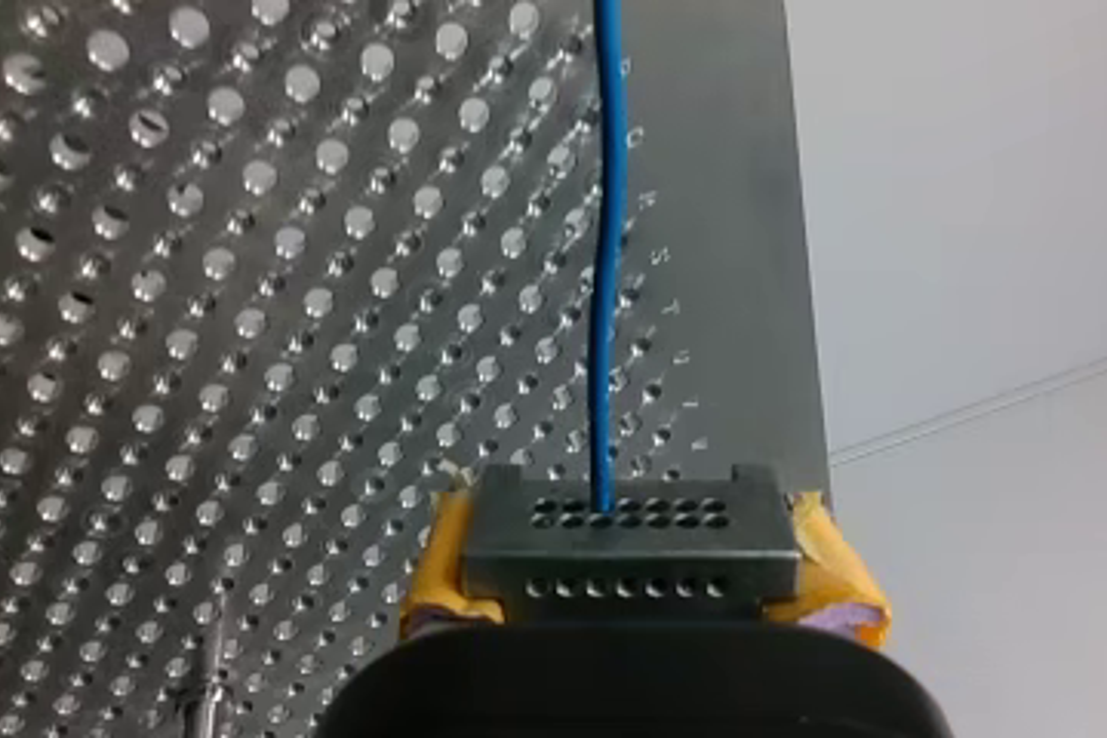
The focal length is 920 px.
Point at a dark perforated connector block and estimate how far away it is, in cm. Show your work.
Location: (687, 558)
Endpoints: (465, 544), (794, 544)
Span in the image = 794 - 465 = 329 px
True span ≈ 4.0 cm
Distance = focal length × true span / span in the image = 920 × 4.0 / 329 = 11.2 cm
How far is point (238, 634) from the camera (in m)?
0.333
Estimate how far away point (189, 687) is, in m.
0.340
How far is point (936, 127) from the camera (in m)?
0.924
